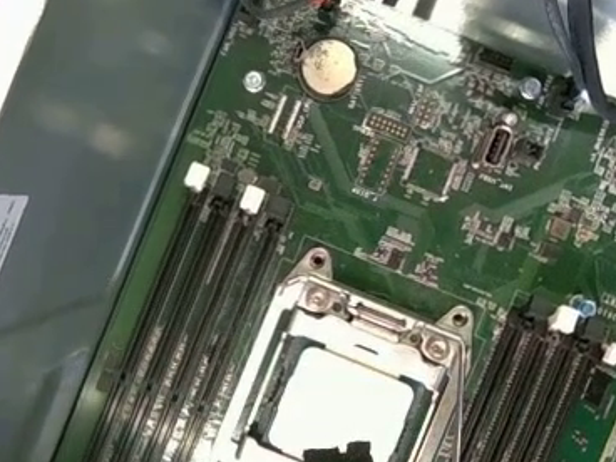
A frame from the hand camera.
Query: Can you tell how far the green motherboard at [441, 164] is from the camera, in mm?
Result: 243 mm
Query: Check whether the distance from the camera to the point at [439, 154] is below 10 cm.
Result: No
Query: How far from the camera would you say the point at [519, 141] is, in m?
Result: 0.241 m
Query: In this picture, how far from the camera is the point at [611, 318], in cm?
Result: 24.3 cm
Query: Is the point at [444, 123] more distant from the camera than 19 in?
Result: No
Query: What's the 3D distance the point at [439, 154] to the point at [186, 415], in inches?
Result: 5.2 in
